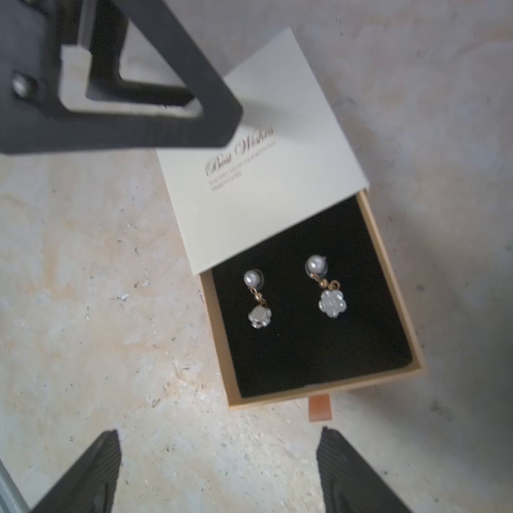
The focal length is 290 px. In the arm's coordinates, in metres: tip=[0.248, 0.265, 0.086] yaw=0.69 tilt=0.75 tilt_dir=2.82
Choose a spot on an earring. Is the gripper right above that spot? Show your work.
Earring: at (332, 305)
Going straight down, the gripper lands at: (268, 401)
Gap right in the image ~ 0.030 m
Gap up in the image ~ 0.043 m
Image right, in the arm's axes = (cos(yaw), sin(yaw)) = (cos(0.69), sin(0.69)) = (0.771, 0.637)
Image up, in the arm's axes = (-sin(yaw), cos(yaw)) = (-0.637, 0.771)
Move = gap right * image right + gap up * image up = 0.030 * (0.771, 0.637) + 0.043 * (-0.637, 0.771) = (-0.004, 0.052) m
Target = tip + move = (0.248, 0.265) + (-0.004, 0.052) = (0.244, 0.317) m
Distance to move = sqrt((-0.004)**2 + 0.052**2) = 0.052 m
Lined up (within 0.02 m)? 0.052 >= 0.02, so no
